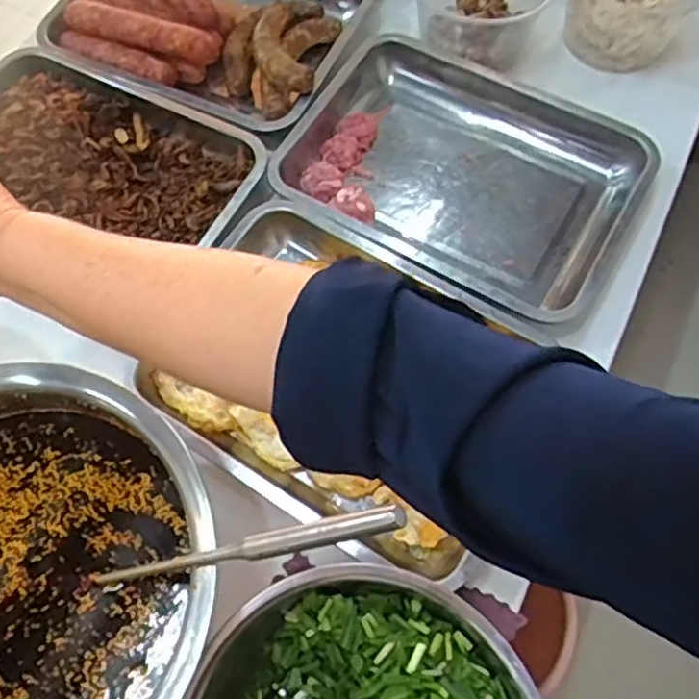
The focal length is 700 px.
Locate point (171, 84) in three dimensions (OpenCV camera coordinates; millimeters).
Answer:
(-207, -309, 799)

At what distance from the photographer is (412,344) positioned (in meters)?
0.296

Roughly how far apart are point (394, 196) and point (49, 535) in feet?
1.589

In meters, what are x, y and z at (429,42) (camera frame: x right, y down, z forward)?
(0.096, -0.371, 0.843)

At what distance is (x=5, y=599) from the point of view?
1.667 ft

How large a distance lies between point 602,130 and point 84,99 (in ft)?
1.867

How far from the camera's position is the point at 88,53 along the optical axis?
2.650 ft

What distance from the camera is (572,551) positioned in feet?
0.835

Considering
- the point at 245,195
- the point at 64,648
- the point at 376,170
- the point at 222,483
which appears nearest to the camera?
the point at 64,648

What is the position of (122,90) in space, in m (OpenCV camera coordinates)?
(-0.262, -0.299, 0.790)

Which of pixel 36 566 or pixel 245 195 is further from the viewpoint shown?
pixel 245 195

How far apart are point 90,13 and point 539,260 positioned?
0.586m

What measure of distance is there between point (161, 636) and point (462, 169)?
0.566m

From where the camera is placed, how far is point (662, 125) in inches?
32.10

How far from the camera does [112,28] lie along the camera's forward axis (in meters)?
0.794

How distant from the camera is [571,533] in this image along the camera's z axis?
25.2cm

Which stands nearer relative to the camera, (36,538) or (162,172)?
(36,538)

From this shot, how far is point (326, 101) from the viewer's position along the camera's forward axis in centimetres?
78.9

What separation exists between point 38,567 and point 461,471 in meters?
0.383

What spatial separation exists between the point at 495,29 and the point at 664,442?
2.142 feet

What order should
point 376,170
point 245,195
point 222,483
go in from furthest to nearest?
point 376,170 → point 245,195 → point 222,483

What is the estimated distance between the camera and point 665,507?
229 millimetres

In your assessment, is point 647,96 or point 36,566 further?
point 647,96
